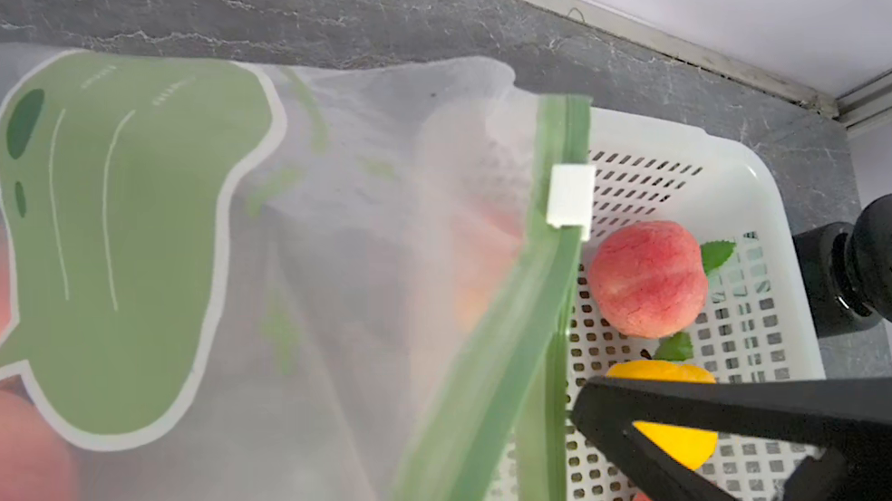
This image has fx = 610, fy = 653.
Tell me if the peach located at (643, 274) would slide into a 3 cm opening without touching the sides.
No.
